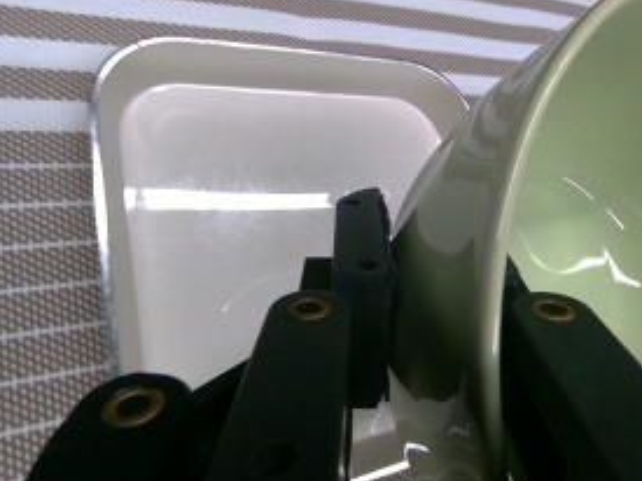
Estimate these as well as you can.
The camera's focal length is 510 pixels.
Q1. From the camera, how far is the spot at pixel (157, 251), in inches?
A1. About 7 inches.

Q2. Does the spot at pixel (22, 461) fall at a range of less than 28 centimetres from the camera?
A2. yes

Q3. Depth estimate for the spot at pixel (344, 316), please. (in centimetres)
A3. It's 7 centimetres away.

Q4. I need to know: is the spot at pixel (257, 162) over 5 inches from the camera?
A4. yes

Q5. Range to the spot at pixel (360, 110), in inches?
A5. I'd estimate 8 inches.

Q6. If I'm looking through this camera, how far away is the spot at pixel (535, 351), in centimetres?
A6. The depth is 6 centimetres.

